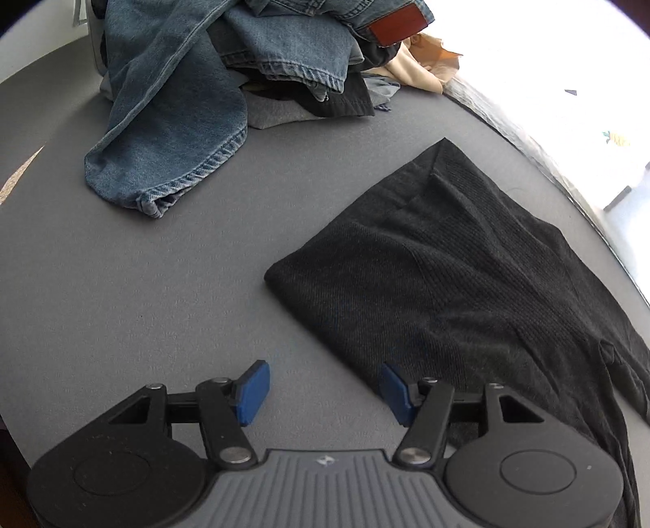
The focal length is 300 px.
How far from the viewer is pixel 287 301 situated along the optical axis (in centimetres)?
19.7

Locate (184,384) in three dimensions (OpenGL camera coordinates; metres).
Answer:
(-0.083, -0.053, -0.161)

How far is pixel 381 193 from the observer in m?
0.264

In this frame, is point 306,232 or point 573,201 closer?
point 306,232

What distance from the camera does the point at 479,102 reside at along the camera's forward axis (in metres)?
0.449

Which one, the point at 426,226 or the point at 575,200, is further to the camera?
the point at 575,200

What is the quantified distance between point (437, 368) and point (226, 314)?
0.143 metres

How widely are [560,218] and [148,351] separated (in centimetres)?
54.7

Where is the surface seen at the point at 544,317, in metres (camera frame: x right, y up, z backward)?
(0.206, -0.021, -0.229)

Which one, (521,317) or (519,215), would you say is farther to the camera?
(519,215)

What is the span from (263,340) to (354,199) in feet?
0.492

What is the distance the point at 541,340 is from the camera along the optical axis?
21.9cm

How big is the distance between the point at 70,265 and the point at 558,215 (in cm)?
60.8

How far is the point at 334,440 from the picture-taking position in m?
0.167

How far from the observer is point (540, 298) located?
0.238m

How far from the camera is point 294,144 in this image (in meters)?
0.281

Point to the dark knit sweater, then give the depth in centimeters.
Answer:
(467,284), 22.6 centimeters

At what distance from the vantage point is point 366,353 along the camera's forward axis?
18.5 cm

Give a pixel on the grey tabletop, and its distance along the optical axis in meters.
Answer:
(141, 305), 0.176 meters
